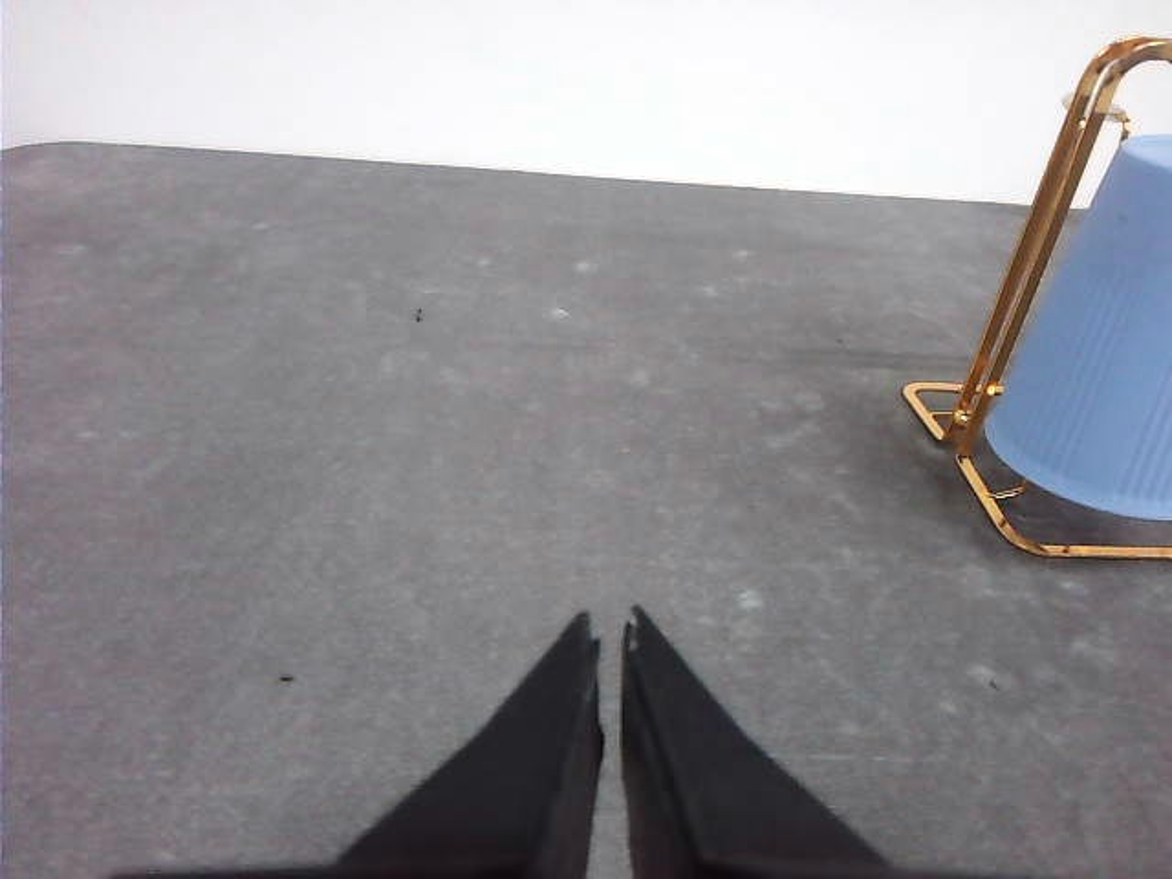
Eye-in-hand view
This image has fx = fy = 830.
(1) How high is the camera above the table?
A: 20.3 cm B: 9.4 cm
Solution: A: 20.3 cm
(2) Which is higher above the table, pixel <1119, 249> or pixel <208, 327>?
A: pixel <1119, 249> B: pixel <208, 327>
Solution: A: pixel <1119, 249>
